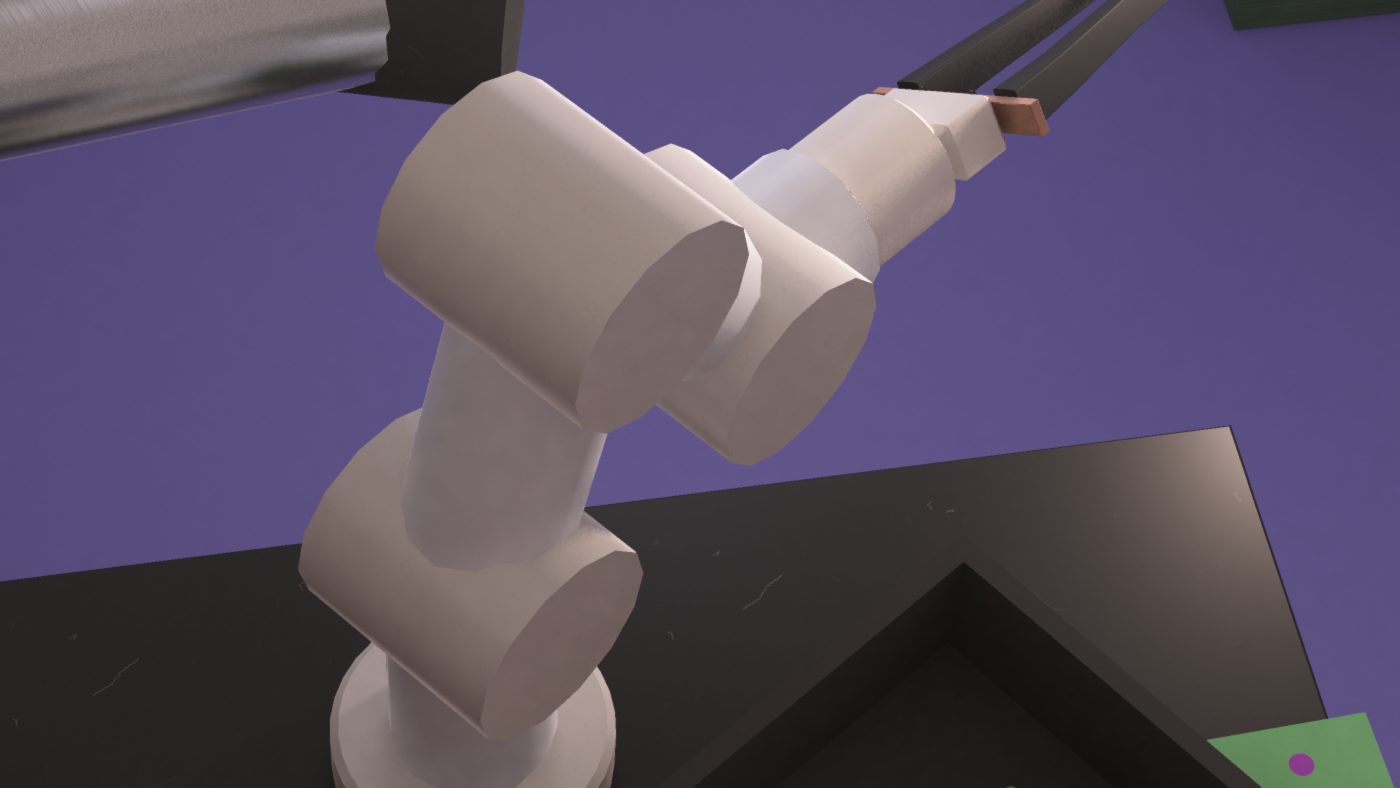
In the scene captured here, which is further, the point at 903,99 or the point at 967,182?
the point at 967,182

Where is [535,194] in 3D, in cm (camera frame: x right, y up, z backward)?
(-6.3, 7.6, -130.8)

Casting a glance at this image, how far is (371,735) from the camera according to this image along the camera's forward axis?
1566 mm

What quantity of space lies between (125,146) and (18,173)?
0.273 feet

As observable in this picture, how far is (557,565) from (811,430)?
3.580ft

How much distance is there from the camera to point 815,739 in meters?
1.594

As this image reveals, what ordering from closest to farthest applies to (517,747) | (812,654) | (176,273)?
(517,747)
(812,654)
(176,273)

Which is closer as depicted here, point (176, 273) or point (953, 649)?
point (953, 649)

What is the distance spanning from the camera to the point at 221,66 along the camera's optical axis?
1.417 m

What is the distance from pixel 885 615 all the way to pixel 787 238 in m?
0.191

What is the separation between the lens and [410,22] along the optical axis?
145.9cm

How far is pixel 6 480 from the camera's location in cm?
243.8

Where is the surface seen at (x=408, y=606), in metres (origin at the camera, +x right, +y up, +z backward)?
(-0.121, -0.088, -1.427)

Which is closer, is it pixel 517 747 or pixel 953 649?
pixel 517 747

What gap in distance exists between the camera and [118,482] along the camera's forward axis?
8.009 feet

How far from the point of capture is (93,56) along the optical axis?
1382 millimetres

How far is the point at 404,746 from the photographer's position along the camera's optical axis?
154.5 cm

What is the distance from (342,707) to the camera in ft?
5.164

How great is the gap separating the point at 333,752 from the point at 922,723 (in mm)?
278

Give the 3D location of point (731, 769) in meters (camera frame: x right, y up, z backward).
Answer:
(0.014, -0.168, -1.535)

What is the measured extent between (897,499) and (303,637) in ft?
0.987

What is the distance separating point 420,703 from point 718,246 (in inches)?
11.30

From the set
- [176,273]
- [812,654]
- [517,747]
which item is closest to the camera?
[517,747]
